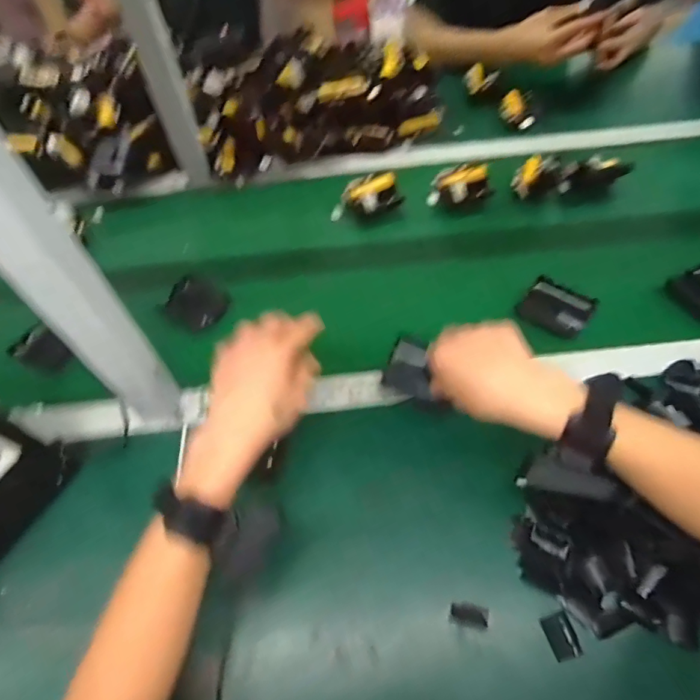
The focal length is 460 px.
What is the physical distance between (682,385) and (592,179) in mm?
360

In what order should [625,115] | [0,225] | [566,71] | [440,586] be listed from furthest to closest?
1. [625,115]
2. [566,71]
3. [440,586]
4. [0,225]

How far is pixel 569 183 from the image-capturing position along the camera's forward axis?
706mm

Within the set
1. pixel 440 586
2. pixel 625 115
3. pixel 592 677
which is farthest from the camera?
pixel 625 115

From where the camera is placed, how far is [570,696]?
37.5cm

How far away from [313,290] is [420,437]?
277 millimetres

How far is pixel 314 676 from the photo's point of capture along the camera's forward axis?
401 millimetres

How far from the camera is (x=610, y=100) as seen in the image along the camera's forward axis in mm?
1073

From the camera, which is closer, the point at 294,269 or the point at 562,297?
the point at 562,297

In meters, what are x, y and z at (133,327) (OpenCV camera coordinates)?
(-0.203, -0.021, 0.431)

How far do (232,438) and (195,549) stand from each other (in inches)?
3.46

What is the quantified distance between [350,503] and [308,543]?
6.3 cm

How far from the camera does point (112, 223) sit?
817 mm

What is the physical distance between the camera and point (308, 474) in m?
0.517

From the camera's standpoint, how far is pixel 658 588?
1.323 ft

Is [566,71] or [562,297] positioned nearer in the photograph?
[562,297]

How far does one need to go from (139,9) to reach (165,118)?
15.1 cm

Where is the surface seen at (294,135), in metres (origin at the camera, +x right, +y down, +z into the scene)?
(-0.093, -0.358, 0.767)

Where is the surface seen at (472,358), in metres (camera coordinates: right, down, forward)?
(0.110, 0.008, 0.413)

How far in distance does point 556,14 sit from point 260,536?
92.2 centimetres

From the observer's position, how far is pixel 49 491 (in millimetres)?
467

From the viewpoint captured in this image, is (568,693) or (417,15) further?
(417,15)

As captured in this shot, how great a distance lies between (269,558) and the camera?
0.465 metres
